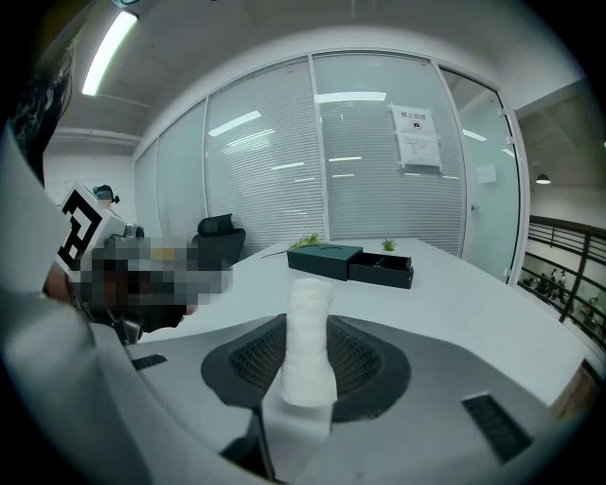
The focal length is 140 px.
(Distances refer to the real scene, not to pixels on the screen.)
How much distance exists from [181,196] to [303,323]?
1.963 metres

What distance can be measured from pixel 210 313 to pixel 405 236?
1.160m

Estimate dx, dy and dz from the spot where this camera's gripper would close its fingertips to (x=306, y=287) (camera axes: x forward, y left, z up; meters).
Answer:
(0.005, -0.008, 0.018)

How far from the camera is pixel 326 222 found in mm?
991

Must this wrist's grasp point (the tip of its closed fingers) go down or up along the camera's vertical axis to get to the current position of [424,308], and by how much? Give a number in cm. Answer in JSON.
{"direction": "down", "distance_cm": 8.7}

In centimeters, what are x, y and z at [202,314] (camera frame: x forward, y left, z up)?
(29.1, 25.6, -17.4)

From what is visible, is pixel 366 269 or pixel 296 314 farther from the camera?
pixel 366 269

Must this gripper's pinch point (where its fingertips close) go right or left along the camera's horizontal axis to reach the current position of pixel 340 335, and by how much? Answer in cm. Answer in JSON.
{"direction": "right", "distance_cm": 3.0}

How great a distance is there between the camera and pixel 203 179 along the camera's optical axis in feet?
3.806

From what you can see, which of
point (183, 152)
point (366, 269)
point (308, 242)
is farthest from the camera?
point (183, 152)

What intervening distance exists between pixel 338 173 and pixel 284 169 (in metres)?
0.400

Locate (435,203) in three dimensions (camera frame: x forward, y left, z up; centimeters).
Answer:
(80.3, -94.2, 29.7)

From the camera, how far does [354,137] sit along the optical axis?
0.842 m

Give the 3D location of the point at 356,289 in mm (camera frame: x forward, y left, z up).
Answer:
(364, -139, -122)

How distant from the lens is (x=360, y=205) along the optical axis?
940mm

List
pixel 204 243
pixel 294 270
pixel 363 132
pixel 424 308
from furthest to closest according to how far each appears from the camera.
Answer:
pixel 204 243 → pixel 363 132 → pixel 294 270 → pixel 424 308

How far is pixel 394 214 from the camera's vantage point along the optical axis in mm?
897

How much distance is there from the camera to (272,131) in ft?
3.105

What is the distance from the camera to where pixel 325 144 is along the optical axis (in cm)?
89.9

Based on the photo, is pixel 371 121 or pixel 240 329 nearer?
pixel 240 329

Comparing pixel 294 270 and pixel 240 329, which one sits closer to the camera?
pixel 240 329

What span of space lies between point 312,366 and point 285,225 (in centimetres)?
103.8

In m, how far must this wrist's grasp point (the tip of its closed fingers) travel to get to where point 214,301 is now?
0.361

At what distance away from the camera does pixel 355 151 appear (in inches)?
34.03

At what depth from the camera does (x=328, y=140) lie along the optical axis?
888 mm

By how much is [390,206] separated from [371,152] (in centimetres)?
40.0

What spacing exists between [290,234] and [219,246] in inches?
22.63
